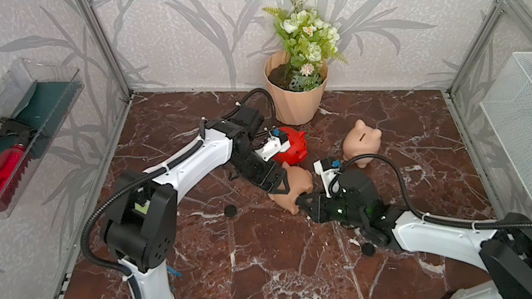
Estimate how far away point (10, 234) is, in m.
0.742
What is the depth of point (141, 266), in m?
0.497
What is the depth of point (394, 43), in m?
1.129
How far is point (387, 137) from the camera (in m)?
1.105
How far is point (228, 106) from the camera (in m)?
1.188
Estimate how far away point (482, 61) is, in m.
1.113
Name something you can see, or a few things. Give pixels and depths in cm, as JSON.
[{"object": "green white artificial plant", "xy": [308, 51], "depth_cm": 94.0}, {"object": "green cloth in tray", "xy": [44, 105], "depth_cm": 76.3}, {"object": "beige flower pot", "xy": [297, 91], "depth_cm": 98.0}, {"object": "red spray bottle", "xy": [11, 173], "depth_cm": 57.9}]
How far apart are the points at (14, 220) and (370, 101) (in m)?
1.056
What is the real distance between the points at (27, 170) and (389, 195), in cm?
85.9
